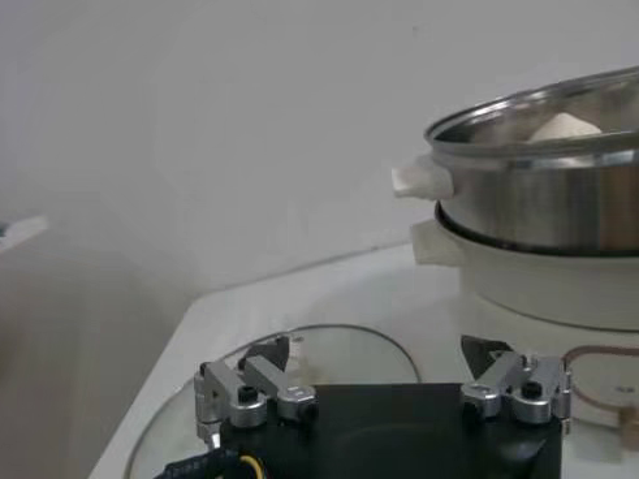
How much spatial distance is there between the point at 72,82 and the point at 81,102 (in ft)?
0.09

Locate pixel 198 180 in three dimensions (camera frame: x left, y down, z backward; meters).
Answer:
(0.187, -0.092, -0.687)

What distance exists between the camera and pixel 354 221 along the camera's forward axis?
0.71 metres

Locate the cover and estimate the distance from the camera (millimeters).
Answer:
[182, 411], 457 millimeters

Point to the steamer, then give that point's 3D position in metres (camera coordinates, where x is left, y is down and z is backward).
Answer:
(612, 195), at (-0.162, -0.024, -0.223)

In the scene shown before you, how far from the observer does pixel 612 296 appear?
24.8cm

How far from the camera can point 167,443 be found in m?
0.42

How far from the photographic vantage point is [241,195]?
696 millimetres

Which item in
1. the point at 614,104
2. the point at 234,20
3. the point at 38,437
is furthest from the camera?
the point at 38,437

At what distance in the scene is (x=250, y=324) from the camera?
597 millimetres

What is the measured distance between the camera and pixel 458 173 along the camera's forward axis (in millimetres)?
303

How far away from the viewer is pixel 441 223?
356 mm

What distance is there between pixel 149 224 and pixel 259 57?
1.025ft

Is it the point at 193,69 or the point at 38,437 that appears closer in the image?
the point at 193,69

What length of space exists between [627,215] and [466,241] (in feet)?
0.36

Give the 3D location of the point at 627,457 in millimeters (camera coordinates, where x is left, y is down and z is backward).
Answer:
(-210, 149, -271)

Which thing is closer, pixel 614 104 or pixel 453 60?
pixel 614 104

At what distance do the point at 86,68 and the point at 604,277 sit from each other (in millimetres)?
687

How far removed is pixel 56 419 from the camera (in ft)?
2.69
